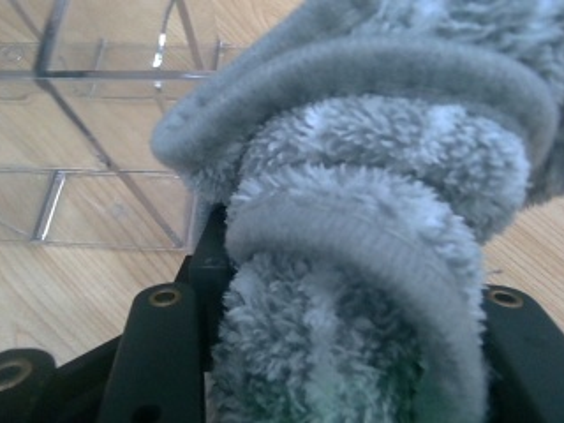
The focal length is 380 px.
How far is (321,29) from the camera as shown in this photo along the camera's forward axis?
2.62 inches

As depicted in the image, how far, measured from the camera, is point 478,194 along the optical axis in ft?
0.204

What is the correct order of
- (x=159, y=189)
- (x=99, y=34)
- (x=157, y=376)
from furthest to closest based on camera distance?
(x=99, y=34)
(x=159, y=189)
(x=157, y=376)

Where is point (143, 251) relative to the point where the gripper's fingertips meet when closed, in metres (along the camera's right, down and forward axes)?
(-0.078, 0.014, 0.081)

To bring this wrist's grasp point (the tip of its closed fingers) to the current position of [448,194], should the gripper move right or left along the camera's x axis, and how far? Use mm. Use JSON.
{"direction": "right", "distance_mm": 20}

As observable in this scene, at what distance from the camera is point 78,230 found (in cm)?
20.0

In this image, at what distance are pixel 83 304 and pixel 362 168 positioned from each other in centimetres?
17.0

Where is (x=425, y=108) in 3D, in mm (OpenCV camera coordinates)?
(24, -17, 64)

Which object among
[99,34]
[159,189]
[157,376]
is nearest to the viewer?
[157,376]

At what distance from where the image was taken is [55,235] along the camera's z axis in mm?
199

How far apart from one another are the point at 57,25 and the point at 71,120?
9.0 cm

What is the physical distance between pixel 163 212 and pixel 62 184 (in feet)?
0.206

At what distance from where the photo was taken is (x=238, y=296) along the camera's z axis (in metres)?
0.072

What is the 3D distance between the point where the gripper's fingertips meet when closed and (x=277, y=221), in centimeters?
4.8

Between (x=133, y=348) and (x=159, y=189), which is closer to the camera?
(x=133, y=348)

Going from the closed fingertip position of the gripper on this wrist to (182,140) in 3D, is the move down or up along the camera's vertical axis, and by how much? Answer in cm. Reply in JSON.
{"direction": "up", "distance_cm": 2.1}

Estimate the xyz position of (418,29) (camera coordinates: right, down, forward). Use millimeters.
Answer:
(23, -30, 64)

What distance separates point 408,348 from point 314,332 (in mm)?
15

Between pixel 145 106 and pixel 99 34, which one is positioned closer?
pixel 145 106

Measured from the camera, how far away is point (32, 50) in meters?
0.258

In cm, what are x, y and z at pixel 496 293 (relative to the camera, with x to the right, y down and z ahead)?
(4.2, 1.6, 7.5)

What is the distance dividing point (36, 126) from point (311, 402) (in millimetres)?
242

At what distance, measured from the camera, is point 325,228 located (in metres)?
0.062

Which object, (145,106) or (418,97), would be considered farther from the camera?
(145,106)

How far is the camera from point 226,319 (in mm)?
74

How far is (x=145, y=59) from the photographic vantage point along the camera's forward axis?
9.87 inches
